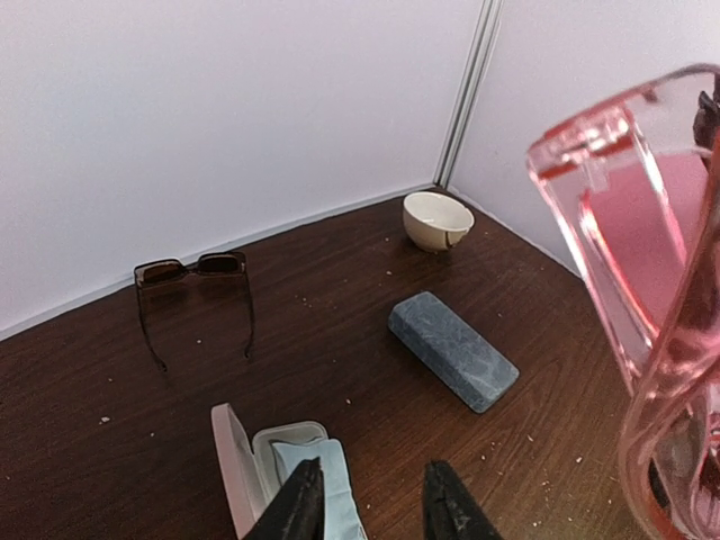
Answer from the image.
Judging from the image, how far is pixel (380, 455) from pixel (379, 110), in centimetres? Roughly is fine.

About 54 centimetres.

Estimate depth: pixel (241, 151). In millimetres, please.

About 481 millimetres.

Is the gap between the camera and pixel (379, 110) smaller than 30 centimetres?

No.

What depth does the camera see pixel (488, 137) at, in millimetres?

About 756 millimetres.

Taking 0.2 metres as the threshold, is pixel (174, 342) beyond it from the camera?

Yes.

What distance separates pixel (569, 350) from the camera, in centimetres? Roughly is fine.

About 49 centimetres.

